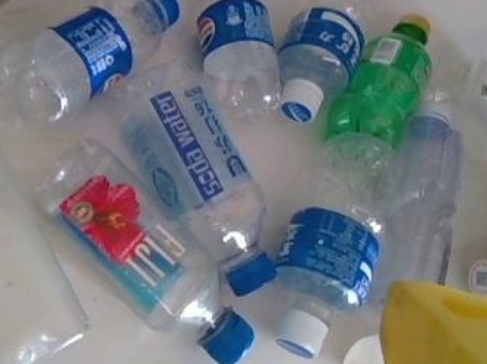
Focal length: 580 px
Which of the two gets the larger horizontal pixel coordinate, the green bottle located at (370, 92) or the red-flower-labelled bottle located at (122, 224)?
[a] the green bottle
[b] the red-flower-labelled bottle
a
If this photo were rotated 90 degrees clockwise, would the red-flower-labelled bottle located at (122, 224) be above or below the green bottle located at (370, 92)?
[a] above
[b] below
a
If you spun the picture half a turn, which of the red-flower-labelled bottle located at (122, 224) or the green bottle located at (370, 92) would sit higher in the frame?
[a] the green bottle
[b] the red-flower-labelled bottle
b
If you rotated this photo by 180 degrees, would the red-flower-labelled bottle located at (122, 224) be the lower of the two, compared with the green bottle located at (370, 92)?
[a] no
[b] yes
a
